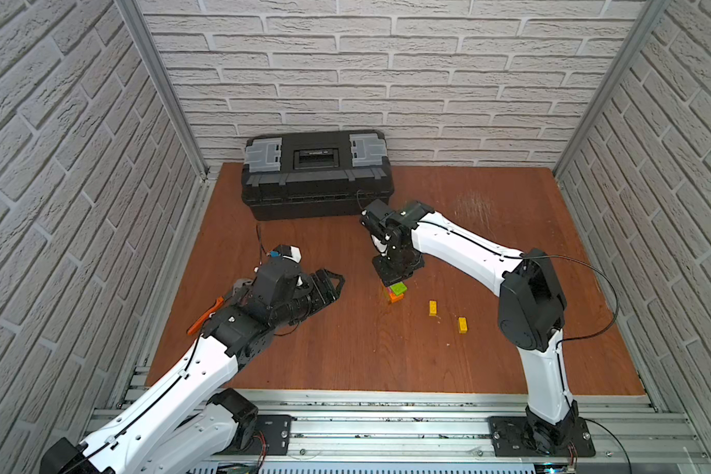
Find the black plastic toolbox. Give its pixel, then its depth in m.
(345, 173), 0.986 m
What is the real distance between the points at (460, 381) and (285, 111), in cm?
84.9
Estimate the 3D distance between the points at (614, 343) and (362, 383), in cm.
60.4
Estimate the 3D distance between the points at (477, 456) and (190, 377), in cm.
58.3
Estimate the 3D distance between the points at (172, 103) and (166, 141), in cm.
10.5
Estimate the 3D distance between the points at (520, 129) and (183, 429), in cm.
111.5
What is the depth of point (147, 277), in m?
0.972
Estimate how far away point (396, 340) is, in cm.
88.3
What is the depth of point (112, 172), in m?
0.819
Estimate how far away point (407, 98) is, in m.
1.065
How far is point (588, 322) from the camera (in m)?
0.919
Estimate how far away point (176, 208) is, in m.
1.118
